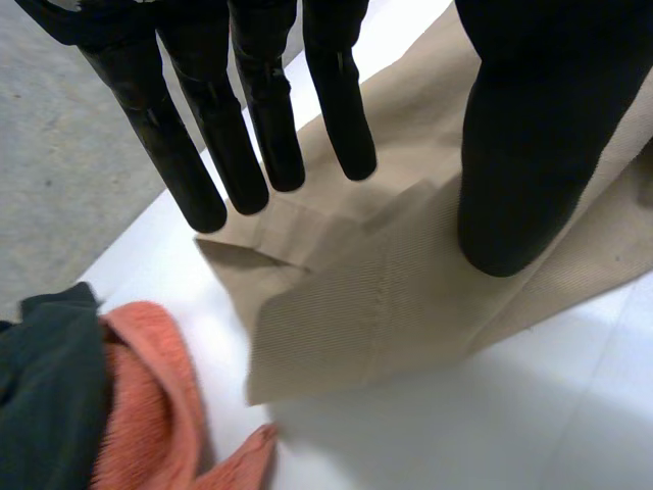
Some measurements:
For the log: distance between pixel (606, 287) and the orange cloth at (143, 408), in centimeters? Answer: Around 18.1 centimeters.
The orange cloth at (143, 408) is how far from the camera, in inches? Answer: Around 6.7 inches.
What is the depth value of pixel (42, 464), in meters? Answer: Around 0.148 meters.
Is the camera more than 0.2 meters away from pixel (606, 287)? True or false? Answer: False.
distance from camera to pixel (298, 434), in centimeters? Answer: Around 14.6 centimeters.
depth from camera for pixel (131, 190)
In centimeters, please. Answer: Around 52.7 centimeters.
